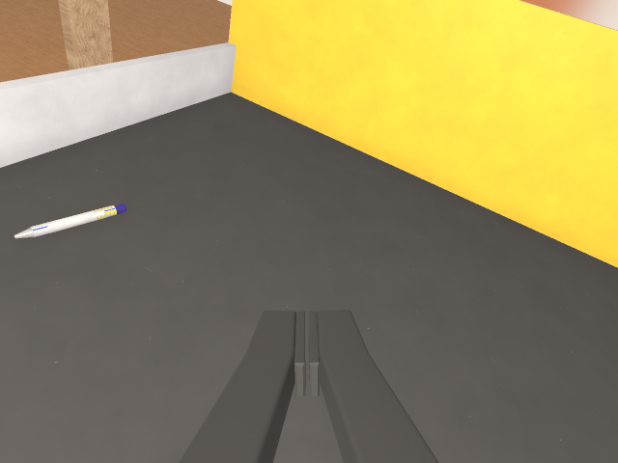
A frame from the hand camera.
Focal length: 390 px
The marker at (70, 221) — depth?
Around 475 millimeters.
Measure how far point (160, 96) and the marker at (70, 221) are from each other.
Around 352 millimeters.
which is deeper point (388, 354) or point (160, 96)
Point (160, 96).
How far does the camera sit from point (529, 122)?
Around 659 millimeters.
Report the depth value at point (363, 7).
Around 696 millimeters.
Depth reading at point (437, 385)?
Around 426 millimeters.
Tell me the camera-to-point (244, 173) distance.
Around 664 millimeters.
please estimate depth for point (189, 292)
Around 447 millimeters.
